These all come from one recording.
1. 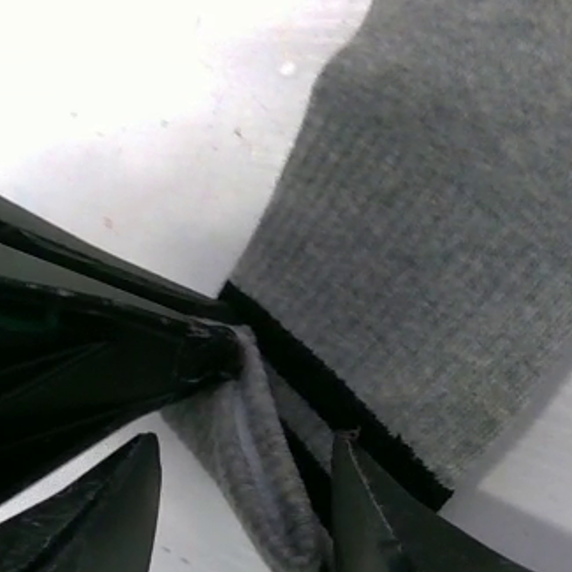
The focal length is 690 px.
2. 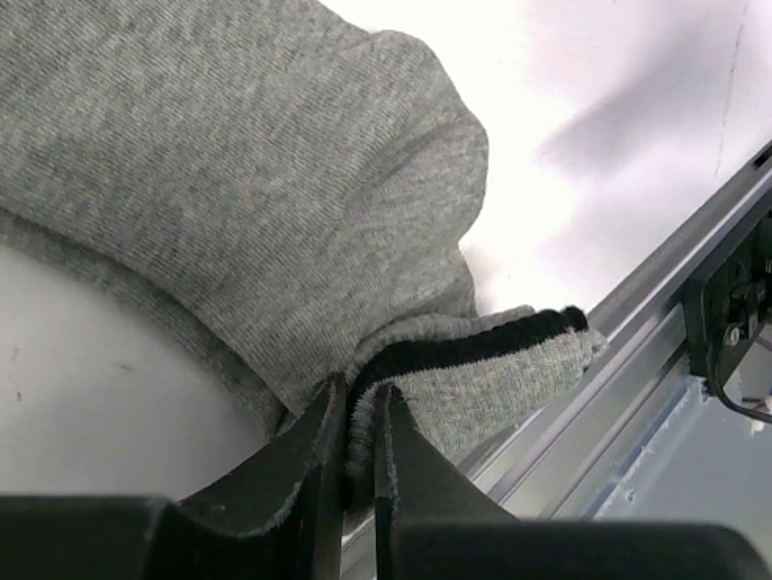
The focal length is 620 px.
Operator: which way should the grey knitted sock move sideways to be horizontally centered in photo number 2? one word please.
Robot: right
